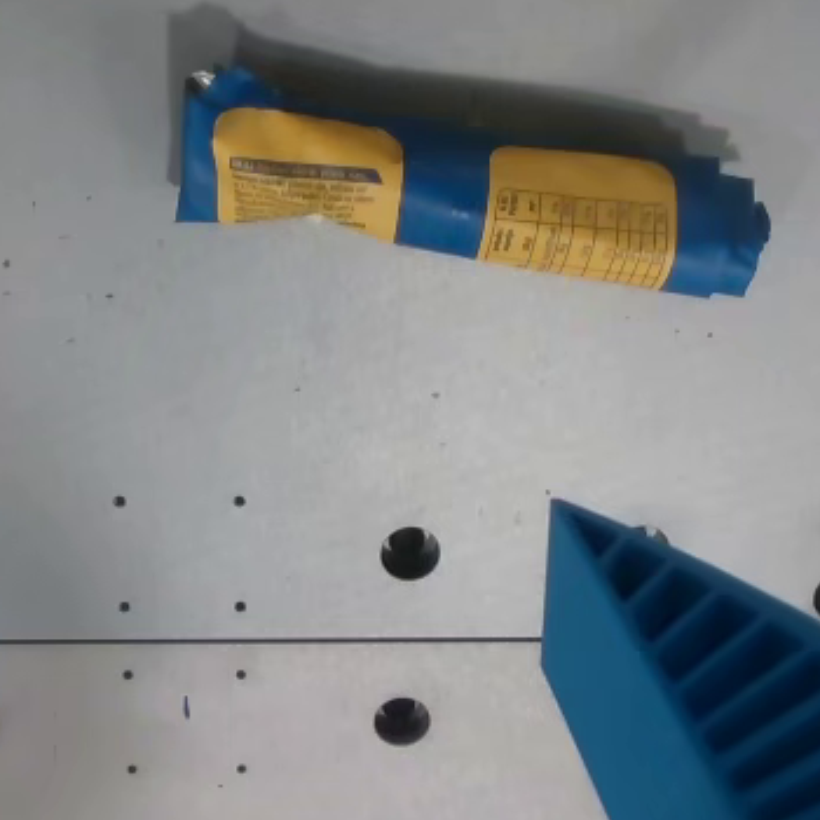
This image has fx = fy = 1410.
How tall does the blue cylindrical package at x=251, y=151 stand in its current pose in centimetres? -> 3.4 centimetres
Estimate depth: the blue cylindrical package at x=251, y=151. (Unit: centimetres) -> 35.3 centimetres
